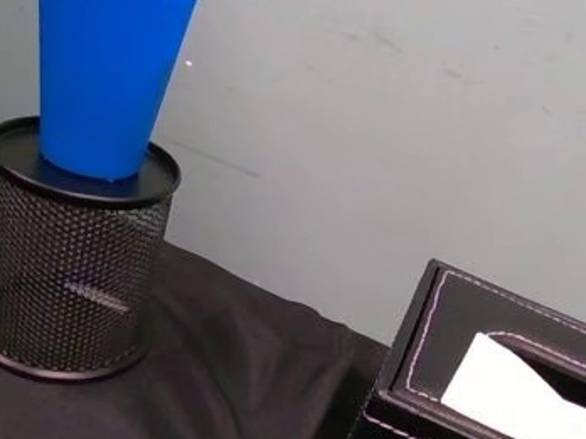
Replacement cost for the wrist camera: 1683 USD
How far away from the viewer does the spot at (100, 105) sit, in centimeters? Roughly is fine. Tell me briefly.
Estimated at 27cm.
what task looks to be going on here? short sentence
It looks like a blue cup is being stacked on or taken off a black mesh holder, but the photo doesn't show which.
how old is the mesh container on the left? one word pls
Unknown
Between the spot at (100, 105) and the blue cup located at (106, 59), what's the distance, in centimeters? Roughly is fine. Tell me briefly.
About 2cm.
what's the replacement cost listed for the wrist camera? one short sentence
The wrist camera's replacement cost is listed as 1683 USD.
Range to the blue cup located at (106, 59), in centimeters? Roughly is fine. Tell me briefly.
26cm from the camera.
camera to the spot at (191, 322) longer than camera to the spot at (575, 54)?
No.
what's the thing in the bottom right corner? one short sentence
It's a black tissue box with pale stitching and a white tissue sticking out.
